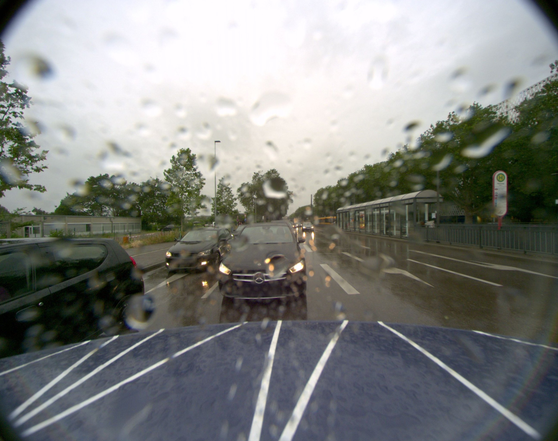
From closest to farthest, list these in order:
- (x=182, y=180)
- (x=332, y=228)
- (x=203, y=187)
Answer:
(x=182, y=180) < (x=203, y=187) < (x=332, y=228)

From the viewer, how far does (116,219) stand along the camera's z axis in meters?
46.8

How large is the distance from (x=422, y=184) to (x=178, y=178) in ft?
157

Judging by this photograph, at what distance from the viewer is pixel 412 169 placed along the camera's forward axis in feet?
108

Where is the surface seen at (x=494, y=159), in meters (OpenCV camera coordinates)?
(32.61, -9.67, 29.82)

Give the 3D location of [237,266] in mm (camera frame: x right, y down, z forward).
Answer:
(-790, 818, 3628)

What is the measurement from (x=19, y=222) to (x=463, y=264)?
3119 cm

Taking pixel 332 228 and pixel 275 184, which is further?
pixel 275 184

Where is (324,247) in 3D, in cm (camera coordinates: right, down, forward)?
(275, 153, 1211)

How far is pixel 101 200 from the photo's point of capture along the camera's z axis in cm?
5648

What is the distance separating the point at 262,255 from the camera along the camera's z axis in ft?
13.0

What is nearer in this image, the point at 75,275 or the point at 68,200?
the point at 75,275

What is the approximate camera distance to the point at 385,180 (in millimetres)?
42529

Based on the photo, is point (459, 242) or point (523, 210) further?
point (523, 210)

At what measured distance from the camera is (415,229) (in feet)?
39.4

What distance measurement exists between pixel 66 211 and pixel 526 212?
367ft

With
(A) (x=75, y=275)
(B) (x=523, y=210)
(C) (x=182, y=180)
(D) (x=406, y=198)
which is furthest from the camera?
(B) (x=523, y=210)

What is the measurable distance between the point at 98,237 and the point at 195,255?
41443mm

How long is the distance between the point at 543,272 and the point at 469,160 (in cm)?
3100

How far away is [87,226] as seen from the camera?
3986 centimetres

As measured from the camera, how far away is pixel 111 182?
55.6m

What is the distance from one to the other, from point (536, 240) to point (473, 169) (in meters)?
32.8

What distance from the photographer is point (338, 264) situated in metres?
7.42
